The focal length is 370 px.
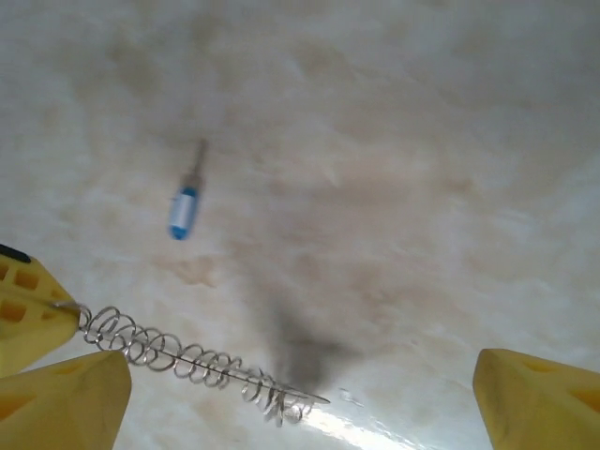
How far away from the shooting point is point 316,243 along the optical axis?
26.5 centimetres

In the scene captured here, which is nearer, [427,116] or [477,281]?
[477,281]

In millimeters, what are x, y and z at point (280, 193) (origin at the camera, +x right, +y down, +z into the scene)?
(-15, -27, 283)

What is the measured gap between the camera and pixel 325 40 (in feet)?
0.898

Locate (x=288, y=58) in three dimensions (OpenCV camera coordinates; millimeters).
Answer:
(-9, -134, 290)

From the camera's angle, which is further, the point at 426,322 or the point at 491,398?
the point at 426,322

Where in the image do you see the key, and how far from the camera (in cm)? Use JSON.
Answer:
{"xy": [183, 211], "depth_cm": 32.8}

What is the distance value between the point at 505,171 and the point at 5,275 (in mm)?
261

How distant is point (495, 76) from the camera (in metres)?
0.214

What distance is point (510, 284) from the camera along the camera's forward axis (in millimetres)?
203

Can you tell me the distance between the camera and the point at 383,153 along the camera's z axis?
245 millimetres

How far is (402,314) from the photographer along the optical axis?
231 mm

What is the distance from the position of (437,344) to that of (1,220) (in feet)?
1.936

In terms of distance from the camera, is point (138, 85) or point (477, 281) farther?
point (138, 85)

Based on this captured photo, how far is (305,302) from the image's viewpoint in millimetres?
266

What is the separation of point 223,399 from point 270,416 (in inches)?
1.81

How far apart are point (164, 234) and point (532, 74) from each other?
1.009ft

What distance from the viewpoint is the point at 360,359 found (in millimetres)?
242
